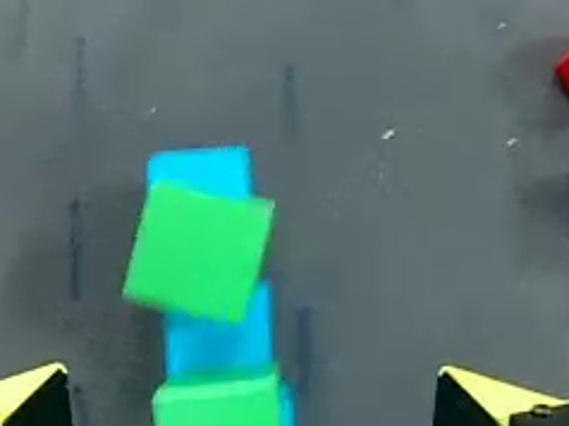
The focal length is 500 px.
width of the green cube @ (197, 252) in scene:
0.031 metres
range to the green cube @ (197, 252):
0.120 metres
